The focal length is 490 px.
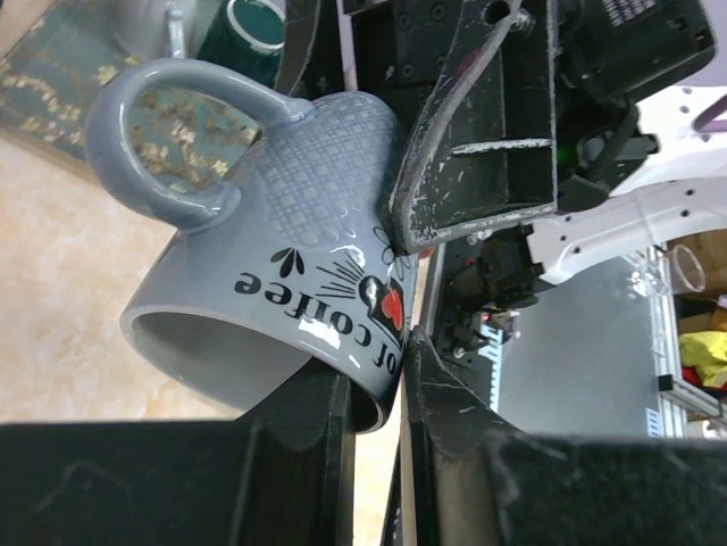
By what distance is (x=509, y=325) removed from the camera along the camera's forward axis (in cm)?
68.9

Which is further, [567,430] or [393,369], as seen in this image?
[567,430]

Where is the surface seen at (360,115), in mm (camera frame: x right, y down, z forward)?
(-1, -45, 141)

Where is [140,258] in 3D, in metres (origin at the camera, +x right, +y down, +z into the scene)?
(-0.208, -0.013, 0.461)

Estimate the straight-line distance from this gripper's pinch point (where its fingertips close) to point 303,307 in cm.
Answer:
5.0

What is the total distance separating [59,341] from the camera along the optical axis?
405 mm

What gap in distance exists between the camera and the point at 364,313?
0.364ft

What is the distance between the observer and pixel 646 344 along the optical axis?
2.858 ft

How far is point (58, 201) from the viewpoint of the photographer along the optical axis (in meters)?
0.440

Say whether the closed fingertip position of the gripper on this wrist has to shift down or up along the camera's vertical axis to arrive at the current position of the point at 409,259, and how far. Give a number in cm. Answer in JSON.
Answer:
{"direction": "up", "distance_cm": 2.3}

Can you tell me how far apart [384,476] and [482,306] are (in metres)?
0.232

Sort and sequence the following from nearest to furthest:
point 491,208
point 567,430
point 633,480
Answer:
point 633,480
point 491,208
point 567,430

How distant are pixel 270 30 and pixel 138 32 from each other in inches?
5.20

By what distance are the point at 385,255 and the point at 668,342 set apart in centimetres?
97.3

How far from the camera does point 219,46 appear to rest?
0.510 meters

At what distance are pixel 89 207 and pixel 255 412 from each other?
44.6cm

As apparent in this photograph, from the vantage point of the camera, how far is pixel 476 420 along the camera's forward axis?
77 mm

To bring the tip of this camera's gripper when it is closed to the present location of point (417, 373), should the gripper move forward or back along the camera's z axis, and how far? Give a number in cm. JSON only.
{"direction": "back", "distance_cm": 4.8}

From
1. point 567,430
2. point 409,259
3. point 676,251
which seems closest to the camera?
point 409,259

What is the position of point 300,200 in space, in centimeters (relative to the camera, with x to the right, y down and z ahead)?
(-1.5, -1.7, 11.6)

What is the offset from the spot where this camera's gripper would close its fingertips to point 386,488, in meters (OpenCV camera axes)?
(0.021, 0.209, 0.369)

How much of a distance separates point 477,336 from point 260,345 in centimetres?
52.9

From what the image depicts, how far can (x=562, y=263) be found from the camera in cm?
50.9

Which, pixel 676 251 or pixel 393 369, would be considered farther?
pixel 676 251

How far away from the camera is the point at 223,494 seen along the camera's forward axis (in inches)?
1.24

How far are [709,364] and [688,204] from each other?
226.7 cm

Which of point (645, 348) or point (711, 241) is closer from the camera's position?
point (645, 348)
